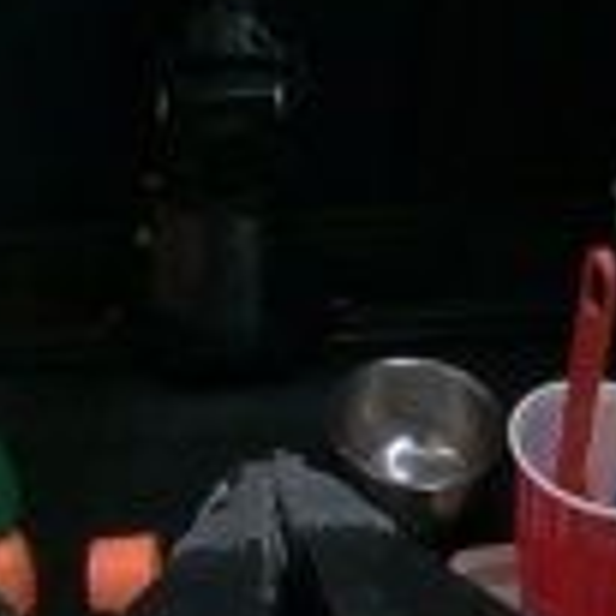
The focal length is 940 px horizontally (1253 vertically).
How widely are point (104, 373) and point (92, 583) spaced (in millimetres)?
241

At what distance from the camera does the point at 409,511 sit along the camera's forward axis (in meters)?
0.604

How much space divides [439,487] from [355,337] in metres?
0.230

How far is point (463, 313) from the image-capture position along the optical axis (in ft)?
2.695

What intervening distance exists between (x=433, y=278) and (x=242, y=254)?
240mm

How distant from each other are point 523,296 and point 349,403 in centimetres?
26.3

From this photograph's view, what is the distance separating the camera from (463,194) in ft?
3.127

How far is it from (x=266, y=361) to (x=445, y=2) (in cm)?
31.1

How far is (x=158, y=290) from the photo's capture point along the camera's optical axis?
0.782 metres

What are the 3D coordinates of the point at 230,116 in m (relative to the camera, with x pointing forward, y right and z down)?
(0.692, -0.058, -0.104)

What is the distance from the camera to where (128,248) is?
866 mm

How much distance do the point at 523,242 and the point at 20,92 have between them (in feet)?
1.589

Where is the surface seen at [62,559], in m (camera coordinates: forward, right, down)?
(0.608, -0.163, 0.125)

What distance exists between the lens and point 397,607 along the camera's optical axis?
9.6cm

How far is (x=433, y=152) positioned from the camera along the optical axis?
0.931 metres

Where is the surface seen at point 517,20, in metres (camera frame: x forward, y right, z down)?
(0.902, 0.192, -0.198)

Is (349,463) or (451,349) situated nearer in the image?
(349,463)

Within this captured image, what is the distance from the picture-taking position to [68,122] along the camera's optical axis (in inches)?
34.31

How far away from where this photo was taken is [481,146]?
93.8 cm
